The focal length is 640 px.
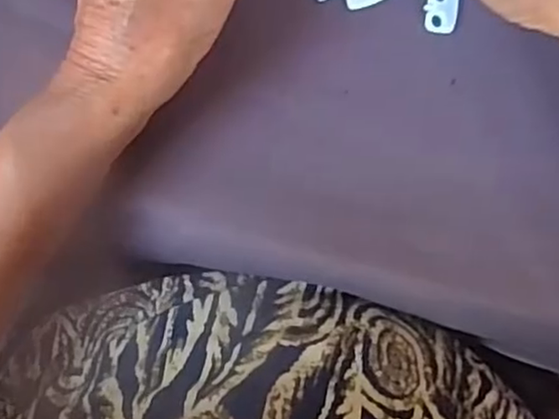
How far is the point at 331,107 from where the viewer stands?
0.969 ft

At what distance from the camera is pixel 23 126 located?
0.749ft

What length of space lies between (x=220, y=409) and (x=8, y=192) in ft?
0.40

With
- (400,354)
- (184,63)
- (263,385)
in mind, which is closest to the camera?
(184,63)

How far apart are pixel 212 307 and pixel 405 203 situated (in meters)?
0.10

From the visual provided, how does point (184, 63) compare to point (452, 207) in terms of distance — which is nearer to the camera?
point (184, 63)

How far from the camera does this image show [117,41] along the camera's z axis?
222 mm

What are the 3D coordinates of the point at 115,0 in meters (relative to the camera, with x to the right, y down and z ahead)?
(-0.056, -0.070, 0.220)

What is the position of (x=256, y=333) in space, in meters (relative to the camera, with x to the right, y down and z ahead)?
(-0.010, 0.055, 0.279)

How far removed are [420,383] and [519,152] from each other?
0.337 feet

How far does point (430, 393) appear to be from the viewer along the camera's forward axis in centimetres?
28.3

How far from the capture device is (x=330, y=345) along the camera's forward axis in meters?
0.28

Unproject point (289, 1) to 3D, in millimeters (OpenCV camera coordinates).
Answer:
(1, -86, 290)

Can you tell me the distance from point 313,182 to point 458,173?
0.06 metres

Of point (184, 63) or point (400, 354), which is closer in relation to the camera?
point (184, 63)

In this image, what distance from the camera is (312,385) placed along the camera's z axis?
265 millimetres

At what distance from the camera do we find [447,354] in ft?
1.02

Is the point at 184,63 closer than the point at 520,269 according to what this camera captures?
Yes

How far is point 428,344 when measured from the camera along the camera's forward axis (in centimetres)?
30.5

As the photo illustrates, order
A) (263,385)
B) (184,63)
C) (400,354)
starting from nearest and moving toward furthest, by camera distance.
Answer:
(184,63) → (263,385) → (400,354)

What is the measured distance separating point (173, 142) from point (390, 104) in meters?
0.09

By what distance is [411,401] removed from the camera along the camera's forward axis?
276mm

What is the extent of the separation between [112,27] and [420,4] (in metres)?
0.14
